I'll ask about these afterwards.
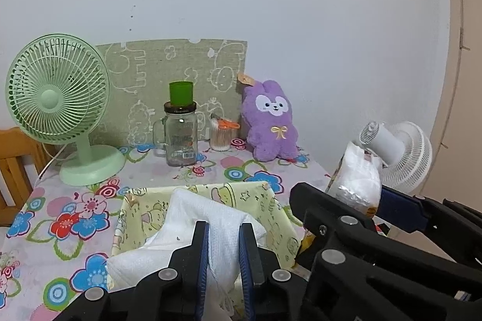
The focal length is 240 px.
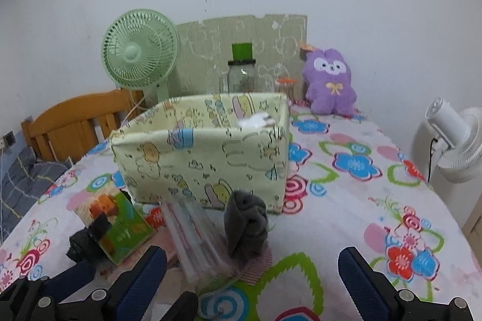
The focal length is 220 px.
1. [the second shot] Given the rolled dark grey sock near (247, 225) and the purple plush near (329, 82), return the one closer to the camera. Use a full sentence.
Of the two, the rolled dark grey sock near (247, 225) and the purple plush near (329, 82), the one nearest the camera is the rolled dark grey sock.
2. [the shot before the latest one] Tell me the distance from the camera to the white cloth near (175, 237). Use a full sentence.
The camera is separated from the white cloth near (175, 237) by 13.2 cm.
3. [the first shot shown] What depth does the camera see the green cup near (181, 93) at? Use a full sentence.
The depth of the green cup near (181, 93) is 47.9 cm.
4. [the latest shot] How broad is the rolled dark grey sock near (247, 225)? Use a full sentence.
To grasp the rolled dark grey sock near (247, 225), the gripper must open about 3.6 cm.
